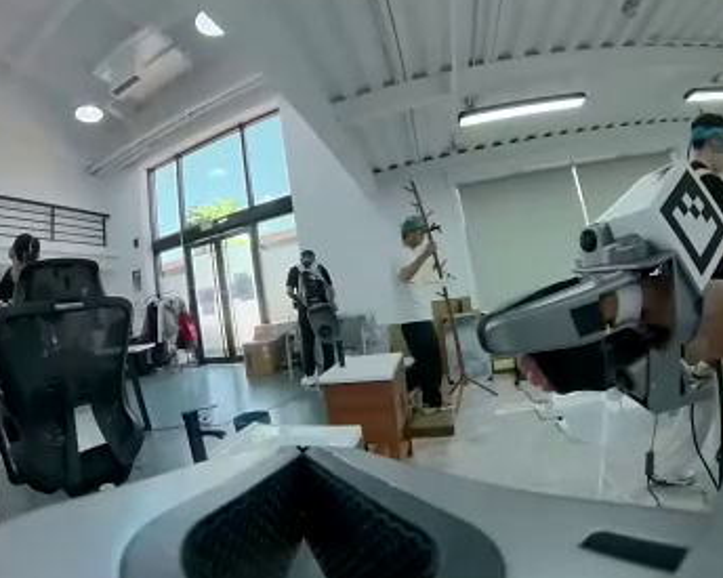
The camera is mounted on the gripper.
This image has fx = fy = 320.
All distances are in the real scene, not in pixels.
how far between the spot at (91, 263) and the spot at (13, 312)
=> Roughly 1.1 ft in a straight line.
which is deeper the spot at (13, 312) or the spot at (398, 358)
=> It would be the spot at (398, 358).
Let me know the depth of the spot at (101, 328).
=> It's roughly 2.9 ft from the lens.
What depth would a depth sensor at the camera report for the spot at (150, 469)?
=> Roughly 5.0 ft from the viewpoint.
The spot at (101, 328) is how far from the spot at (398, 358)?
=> I'd say 5.3 ft.
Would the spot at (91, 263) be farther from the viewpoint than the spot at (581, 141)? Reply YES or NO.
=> NO.
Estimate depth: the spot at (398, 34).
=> Looks like 6.1 ft.
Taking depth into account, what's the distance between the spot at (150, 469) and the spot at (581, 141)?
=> Just about 19.4 ft.
